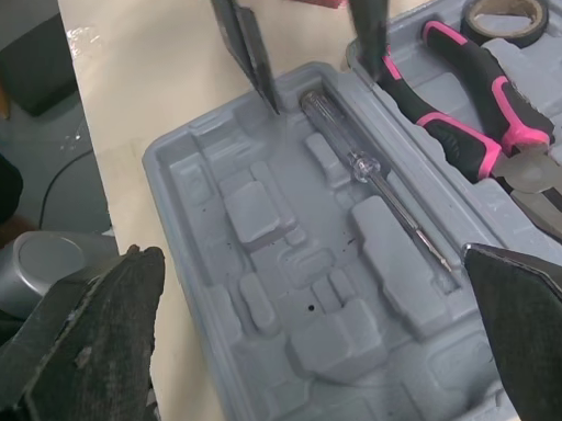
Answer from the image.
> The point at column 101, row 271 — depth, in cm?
7.5 cm
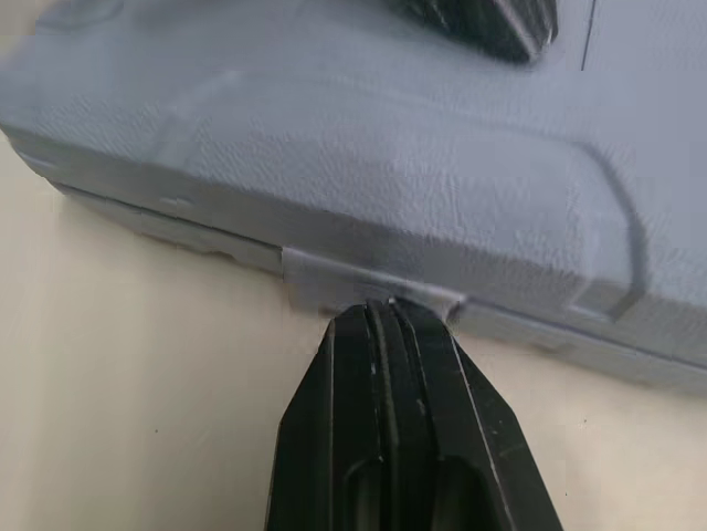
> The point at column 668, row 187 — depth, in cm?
7.5 cm
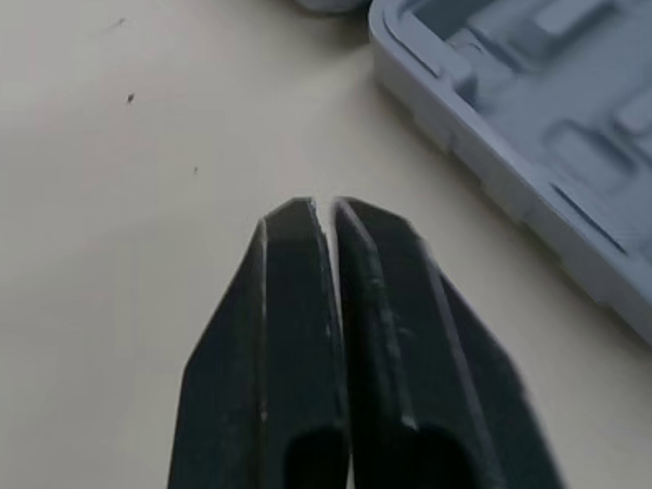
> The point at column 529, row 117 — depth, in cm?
18.0 cm
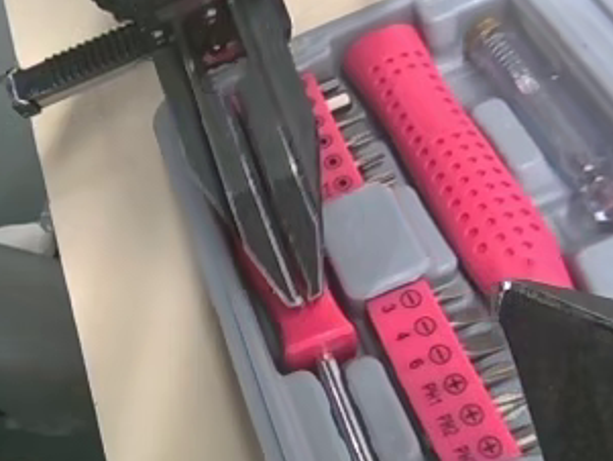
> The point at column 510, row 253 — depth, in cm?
19.9 cm
